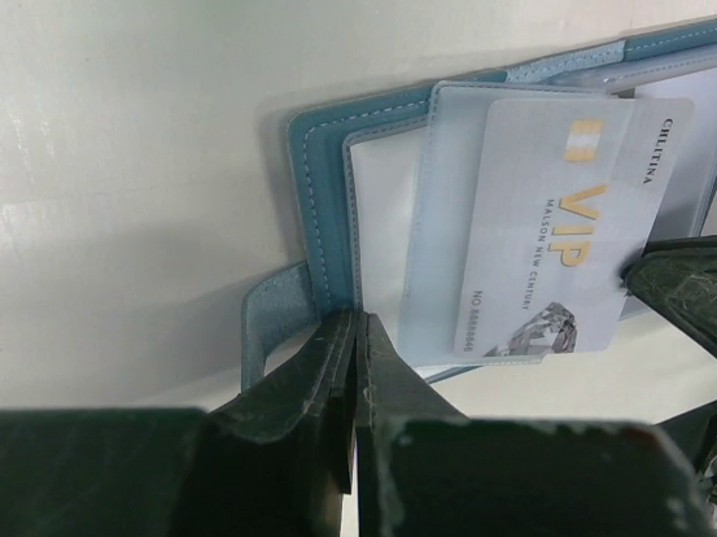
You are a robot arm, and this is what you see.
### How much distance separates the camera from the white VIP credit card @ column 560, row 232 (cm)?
About 14.1 cm.

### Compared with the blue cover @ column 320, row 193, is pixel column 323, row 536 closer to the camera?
Yes.

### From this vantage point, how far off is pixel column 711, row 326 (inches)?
Roughly 5.5 in from the viewpoint.

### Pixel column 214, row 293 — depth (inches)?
Depth: 5.1 in.

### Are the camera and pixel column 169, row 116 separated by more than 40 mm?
Yes.

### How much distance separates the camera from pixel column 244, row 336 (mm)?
I'd estimate 132 mm.

